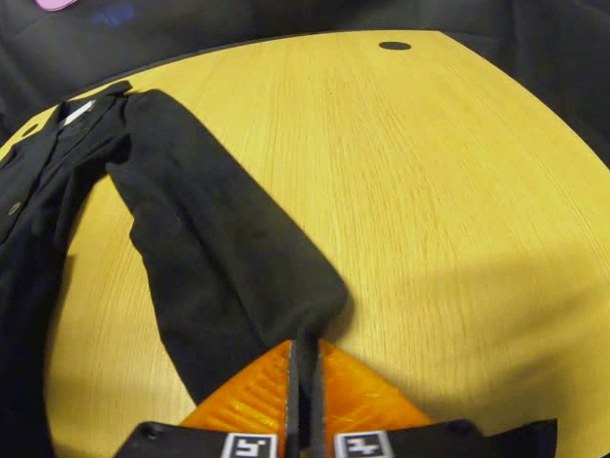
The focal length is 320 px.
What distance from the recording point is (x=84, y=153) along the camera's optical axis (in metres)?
0.33

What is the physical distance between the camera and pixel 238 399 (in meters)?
0.10

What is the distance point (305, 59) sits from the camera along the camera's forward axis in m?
0.42

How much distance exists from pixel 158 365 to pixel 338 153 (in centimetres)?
21.6

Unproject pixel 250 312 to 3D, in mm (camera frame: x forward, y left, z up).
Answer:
(165, 29, -50)

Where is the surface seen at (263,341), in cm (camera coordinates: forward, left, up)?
(15.3, 2.1, -6.5)

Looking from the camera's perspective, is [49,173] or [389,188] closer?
[389,188]

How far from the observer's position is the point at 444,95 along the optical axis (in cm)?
29.7

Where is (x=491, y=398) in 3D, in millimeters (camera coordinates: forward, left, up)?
(120, -96, -95)

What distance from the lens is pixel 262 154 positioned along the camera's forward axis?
10.51 inches

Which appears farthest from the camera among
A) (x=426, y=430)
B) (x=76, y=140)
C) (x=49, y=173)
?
(x=76, y=140)

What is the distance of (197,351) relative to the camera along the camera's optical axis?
0.15 metres

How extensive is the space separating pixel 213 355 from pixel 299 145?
0.20m

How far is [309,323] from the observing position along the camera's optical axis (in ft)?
0.50

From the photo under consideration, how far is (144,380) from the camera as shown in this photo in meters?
0.15

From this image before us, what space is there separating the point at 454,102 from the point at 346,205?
200 millimetres

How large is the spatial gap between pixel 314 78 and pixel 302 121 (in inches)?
4.63

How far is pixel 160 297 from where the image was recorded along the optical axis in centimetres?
17.7

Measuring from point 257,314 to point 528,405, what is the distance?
0.16 m

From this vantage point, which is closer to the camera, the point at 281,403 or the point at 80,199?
the point at 281,403

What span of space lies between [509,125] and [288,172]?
22.9 centimetres

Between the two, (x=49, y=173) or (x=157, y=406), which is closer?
(x=157, y=406)

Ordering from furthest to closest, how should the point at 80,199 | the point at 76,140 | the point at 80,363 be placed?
1. the point at 76,140
2. the point at 80,199
3. the point at 80,363
